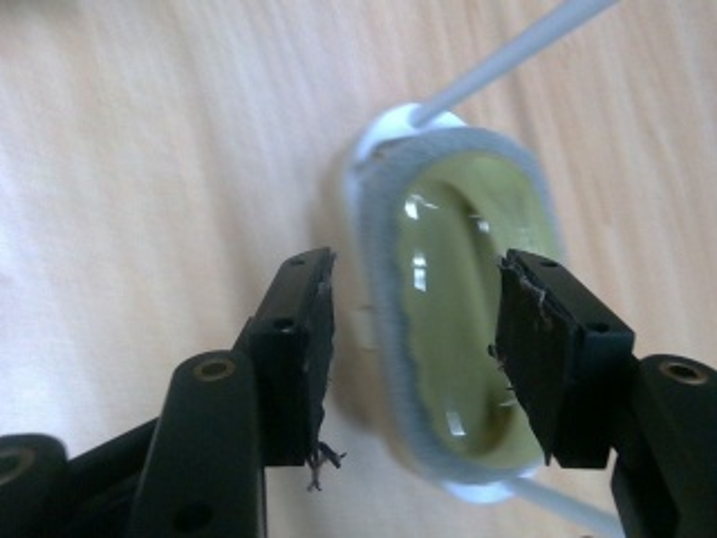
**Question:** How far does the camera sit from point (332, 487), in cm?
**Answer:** 20 cm.

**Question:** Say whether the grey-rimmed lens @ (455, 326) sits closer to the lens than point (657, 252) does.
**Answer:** Yep.

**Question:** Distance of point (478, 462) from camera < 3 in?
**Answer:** Nope.

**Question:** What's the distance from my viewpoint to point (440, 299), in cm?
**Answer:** 17 cm.

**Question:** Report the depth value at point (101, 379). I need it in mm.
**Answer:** 172 mm.

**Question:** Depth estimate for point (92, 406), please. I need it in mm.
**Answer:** 170 mm.

